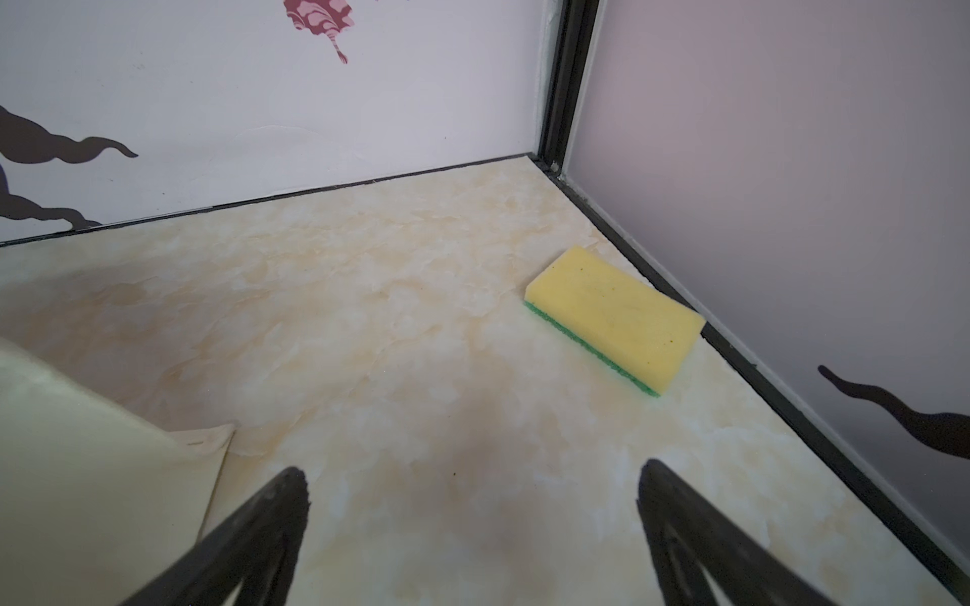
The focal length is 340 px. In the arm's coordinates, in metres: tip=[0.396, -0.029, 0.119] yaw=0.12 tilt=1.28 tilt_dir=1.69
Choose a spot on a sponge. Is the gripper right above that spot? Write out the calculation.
Sponge: at (624, 320)
Spot straight below the gripper: (473, 571)
Error right in the picture ≈ 0.112 m
Error up in the picture ≈ 0.140 m
Picture right, in the arm's axes = (cos(yaw), sin(yaw)) = (cos(0.12), sin(0.12)) = (0.993, 0.120)
Picture up, in the arm's axes = (-sin(yaw), cos(yaw)) = (-0.120, 0.993)
Move = error right · picture right + error up · picture up = 0.112 · (0.993, 0.120) + 0.140 · (-0.120, 0.993) = (0.094, 0.152) m
Goal = tip + move = (0.396, -0.029) + (0.094, 0.152) = (0.490, 0.123) m
Length of the move = √(0.094² + 0.152²) = 0.179 m
Lined up (within 0.02 m)? 0.179 ≥ 0.02, so no
